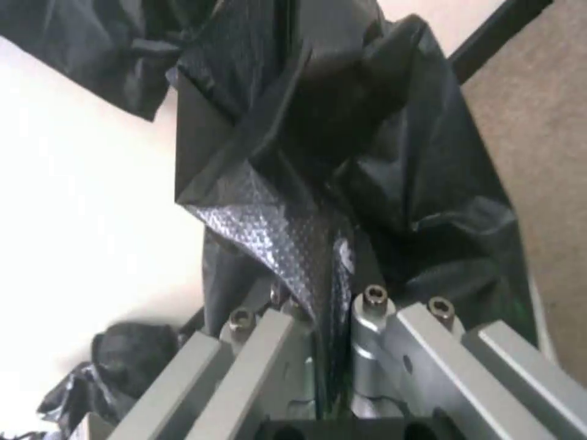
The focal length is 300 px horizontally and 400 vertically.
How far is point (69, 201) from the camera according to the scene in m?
0.51

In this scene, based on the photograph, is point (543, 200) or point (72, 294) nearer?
point (543, 200)

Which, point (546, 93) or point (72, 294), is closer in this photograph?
point (546, 93)

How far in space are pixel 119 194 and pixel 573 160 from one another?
0.69 meters

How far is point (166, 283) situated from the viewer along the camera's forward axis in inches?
27.18

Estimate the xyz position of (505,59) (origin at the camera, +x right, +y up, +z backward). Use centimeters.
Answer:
(34.7, 19.9, -48.7)

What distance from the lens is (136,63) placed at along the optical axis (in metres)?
0.35

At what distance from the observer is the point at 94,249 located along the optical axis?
1.946ft

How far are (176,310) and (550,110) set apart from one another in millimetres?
794

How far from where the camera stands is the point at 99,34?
32.4 cm

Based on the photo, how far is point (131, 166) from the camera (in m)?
0.50

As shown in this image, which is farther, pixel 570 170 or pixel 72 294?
pixel 72 294

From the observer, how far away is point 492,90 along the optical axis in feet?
1.60

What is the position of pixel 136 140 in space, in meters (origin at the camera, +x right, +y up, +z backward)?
(-0.254, 0.095, -0.471)

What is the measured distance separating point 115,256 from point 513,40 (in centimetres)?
80.1

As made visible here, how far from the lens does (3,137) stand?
415mm

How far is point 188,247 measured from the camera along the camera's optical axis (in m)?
0.65

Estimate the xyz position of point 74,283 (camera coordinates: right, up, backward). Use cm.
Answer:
(-47.8, -10.4, -63.7)

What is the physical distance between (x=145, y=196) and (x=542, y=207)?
62.7 centimetres

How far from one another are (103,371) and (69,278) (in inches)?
6.51

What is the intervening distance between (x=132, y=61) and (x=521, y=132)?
53.9 centimetres
